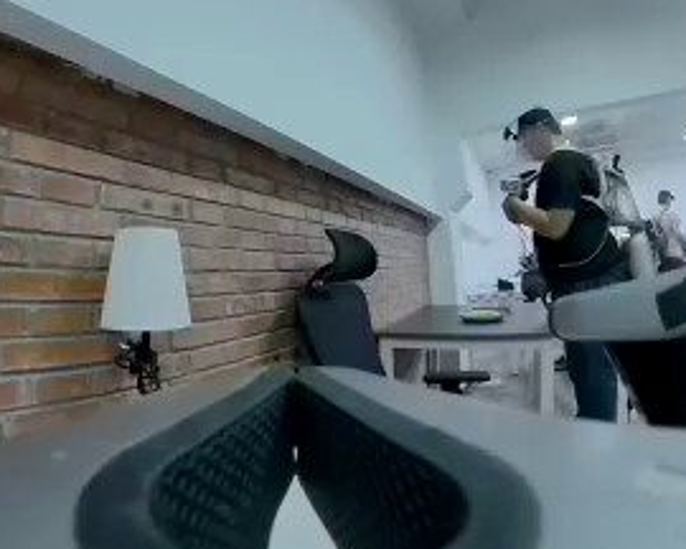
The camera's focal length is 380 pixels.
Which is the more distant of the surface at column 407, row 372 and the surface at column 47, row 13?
the surface at column 407, row 372
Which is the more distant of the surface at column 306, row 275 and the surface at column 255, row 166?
the surface at column 306, row 275
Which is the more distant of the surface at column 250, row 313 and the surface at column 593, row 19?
the surface at column 593, row 19
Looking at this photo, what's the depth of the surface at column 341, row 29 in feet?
4.8 feet
